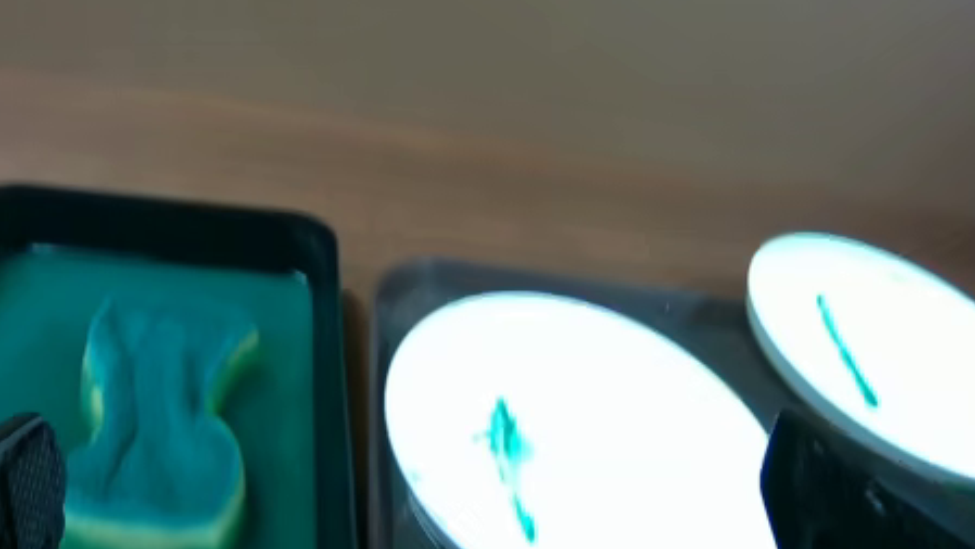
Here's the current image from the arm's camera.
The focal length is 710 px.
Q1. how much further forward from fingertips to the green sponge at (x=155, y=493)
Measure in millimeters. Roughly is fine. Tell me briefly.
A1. Looks like 103 mm.

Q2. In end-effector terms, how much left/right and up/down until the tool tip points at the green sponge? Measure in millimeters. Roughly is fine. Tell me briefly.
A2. Slide 89 mm left and 126 mm down.

